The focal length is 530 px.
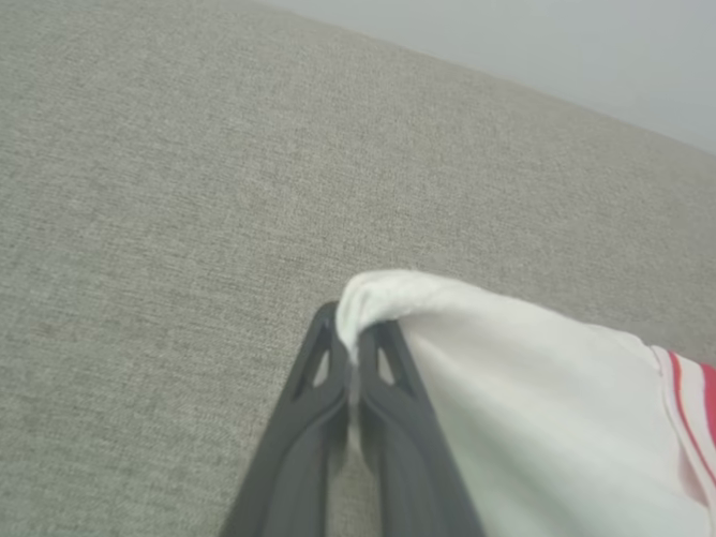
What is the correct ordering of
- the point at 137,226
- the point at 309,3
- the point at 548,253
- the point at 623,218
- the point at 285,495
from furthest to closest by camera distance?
1. the point at 309,3
2. the point at 623,218
3. the point at 548,253
4. the point at 137,226
5. the point at 285,495

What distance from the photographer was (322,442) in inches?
2.88

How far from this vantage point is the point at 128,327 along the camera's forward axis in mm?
174

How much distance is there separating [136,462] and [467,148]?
23.7 centimetres

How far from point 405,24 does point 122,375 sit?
0.503 metres

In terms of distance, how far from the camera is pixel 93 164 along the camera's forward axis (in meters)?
0.218

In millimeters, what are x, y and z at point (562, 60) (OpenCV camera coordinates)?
(221, -226, 563)

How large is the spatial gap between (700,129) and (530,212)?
470 mm

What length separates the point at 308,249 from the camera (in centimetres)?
21.7

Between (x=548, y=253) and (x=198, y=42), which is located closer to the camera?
(x=548, y=253)

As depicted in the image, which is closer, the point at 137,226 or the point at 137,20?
the point at 137,226

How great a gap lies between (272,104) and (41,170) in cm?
12.0

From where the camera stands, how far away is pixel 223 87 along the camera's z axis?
0.283 meters

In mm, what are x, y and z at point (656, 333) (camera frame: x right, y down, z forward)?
(138, 30, 236)

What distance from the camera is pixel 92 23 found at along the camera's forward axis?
0.297 m

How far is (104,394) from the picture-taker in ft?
0.518

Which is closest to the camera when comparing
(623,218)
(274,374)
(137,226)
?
(274,374)

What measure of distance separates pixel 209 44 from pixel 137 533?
269 millimetres

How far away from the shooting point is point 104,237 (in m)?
0.195

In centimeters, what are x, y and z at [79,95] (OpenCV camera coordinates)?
(-12.9, -8.0, 24.6)

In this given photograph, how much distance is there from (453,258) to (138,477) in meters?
0.150

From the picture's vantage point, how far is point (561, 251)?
10.18 inches

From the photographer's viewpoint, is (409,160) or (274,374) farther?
(409,160)
